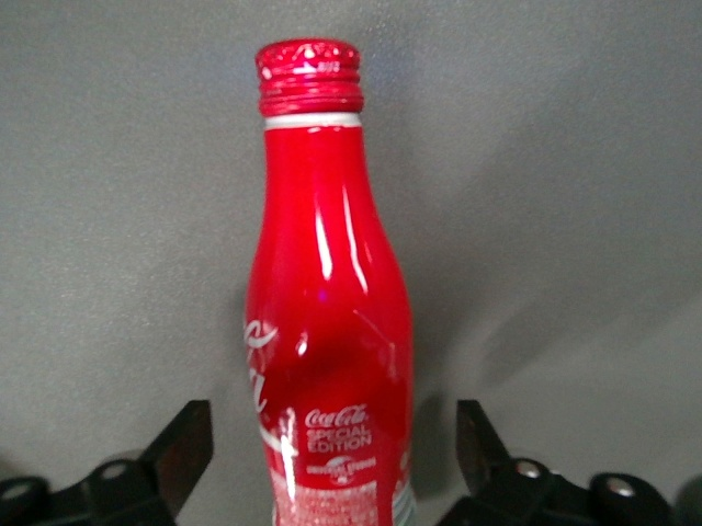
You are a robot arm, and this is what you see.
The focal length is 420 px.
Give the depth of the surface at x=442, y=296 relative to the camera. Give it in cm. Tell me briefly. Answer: 15.5 cm or so.
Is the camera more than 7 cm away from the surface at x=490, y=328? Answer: yes
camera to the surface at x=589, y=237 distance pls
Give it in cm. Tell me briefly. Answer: Its depth is about 15.1 cm.
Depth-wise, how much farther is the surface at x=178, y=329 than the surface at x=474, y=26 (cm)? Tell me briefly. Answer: 2.3 cm farther.
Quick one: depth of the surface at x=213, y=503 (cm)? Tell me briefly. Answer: The depth is 17.5 cm.
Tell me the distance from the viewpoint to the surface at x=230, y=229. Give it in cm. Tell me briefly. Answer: The surface at x=230, y=229 sits about 14.7 cm away.
